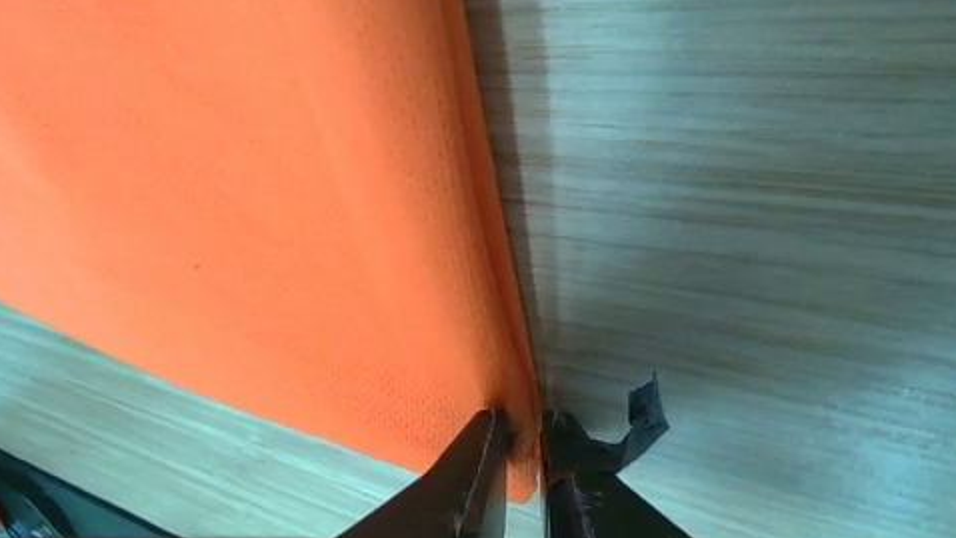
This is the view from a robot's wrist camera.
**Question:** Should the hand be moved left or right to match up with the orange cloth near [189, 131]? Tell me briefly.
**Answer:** Left for the orange cloth.

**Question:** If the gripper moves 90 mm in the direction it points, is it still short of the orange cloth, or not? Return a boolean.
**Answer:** false

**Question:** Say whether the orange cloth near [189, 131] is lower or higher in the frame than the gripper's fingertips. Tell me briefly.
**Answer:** The orange cloth near [189, 131] is higher in the frame.

